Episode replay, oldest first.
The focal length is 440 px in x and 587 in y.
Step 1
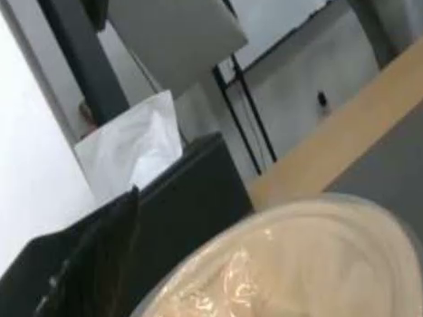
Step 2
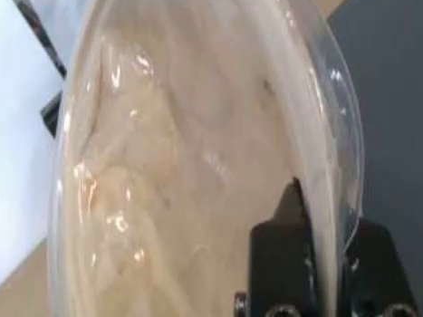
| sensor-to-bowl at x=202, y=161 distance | 19 centimetres |
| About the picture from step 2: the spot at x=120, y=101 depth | 21 centimetres |
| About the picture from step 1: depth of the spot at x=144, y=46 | 194 centimetres |
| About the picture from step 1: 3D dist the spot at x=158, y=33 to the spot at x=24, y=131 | 128 centimetres |
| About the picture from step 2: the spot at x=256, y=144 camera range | 17 centimetres |
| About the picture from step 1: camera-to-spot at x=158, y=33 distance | 188 centimetres |
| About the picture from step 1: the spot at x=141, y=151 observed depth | 58 centimetres |
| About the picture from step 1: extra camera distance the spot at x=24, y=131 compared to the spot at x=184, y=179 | 10 centimetres |
